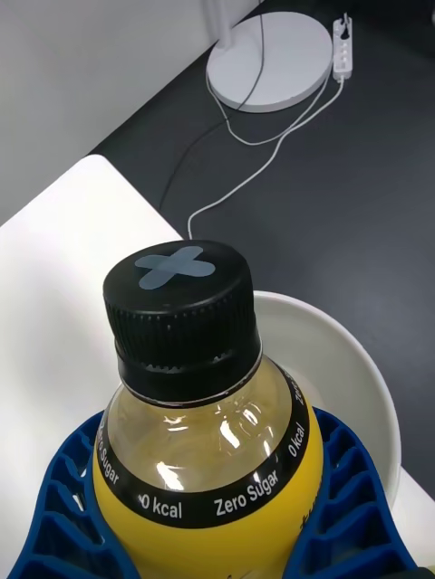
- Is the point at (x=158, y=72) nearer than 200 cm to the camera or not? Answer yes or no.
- Yes.
